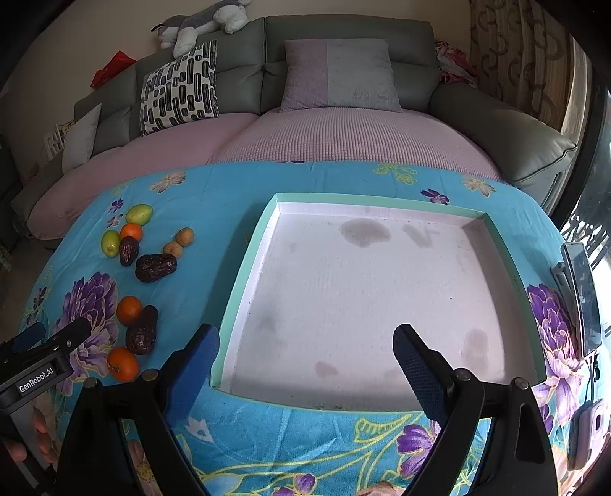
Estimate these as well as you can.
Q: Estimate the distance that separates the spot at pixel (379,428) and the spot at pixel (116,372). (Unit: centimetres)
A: 23.8 centimetres
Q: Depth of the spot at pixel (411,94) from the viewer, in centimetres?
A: 69.2 centimetres
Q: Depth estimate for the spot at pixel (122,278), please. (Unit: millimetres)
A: 250 millimetres
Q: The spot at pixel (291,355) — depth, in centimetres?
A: 18.4 centimetres
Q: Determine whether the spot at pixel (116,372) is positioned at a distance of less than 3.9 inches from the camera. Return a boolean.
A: False
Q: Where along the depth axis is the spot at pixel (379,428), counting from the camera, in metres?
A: 0.140 metres
